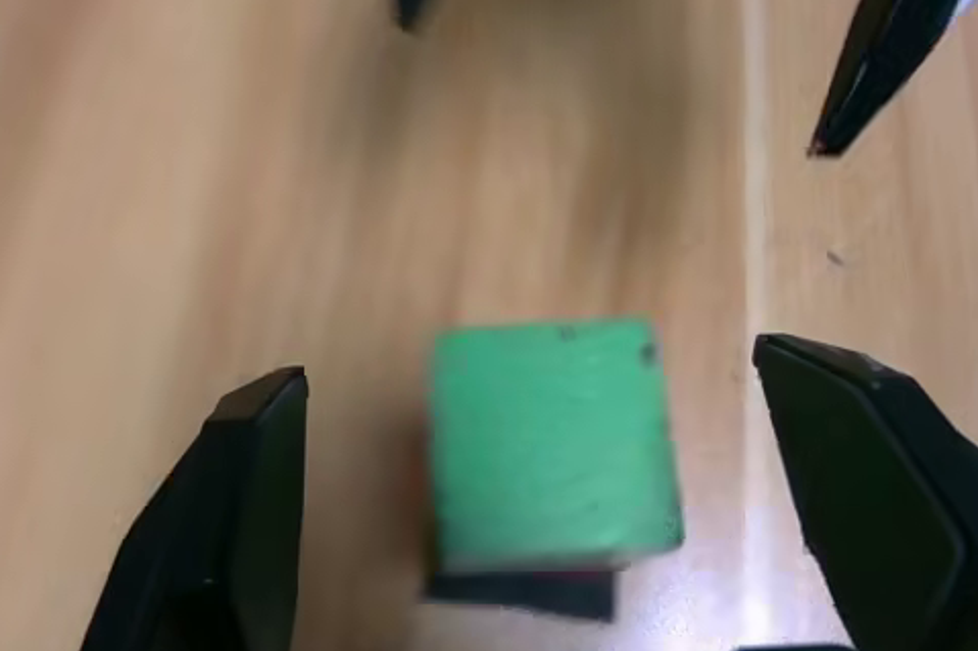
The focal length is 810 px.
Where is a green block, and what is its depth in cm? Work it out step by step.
Pixel: (550, 425)
Endpoints: (544, 325), (562, 568)
Span in the image = sqrt((562 - 544)^2 + (568 - 325)^2) = 244 px
Actual span: about 4.4 cm
Distance = focal length * actual span / span in the image = 810 * 4.4 / 244 = 14.6 cm
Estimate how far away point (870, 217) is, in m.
0.236
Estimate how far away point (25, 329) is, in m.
0.236
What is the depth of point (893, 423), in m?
0.093
